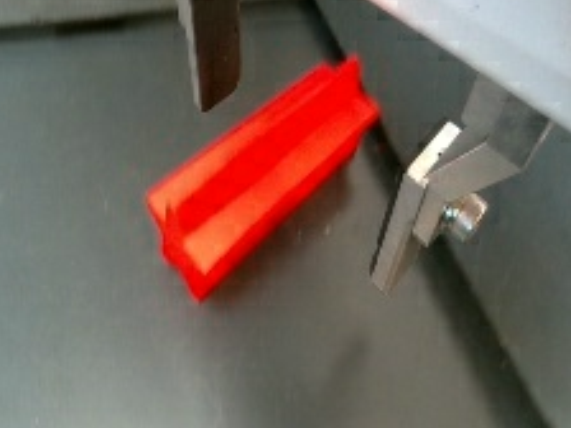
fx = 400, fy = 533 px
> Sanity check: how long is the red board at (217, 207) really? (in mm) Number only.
103
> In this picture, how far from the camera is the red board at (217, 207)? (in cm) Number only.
14.4
